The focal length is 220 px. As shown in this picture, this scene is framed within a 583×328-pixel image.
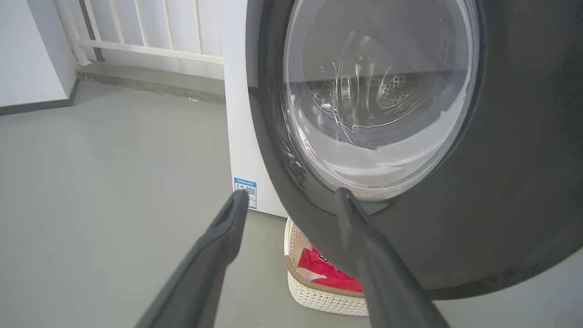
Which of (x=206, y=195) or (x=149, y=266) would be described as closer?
(x=149, y=266)

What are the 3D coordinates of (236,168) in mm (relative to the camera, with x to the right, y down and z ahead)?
(-147, 27, 588)

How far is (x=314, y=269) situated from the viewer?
19.27 inches

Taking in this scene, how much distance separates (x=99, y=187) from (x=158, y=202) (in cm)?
21.7

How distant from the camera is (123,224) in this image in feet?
1.93

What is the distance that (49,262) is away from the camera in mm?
481

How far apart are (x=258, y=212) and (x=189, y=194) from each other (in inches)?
9.29

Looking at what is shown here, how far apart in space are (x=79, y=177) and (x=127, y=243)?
0.37 meters

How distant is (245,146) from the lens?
21.38 inches

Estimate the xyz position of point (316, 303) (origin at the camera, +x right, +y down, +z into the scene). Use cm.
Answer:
(4.7, 27.3, 41.2)

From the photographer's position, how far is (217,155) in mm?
877

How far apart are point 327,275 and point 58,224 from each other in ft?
2.35

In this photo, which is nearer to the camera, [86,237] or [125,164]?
[86,237]

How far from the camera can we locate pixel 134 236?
0.56 metres

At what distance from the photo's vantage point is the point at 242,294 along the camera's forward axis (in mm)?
480

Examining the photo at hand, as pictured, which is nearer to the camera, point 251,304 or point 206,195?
point 251,304

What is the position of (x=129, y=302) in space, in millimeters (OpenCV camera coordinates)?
(-335, 297, 437)

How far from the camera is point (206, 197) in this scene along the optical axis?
70.1cm

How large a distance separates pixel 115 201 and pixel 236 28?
24.25 inches

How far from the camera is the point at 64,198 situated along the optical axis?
63.5cm

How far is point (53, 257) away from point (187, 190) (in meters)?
0.35
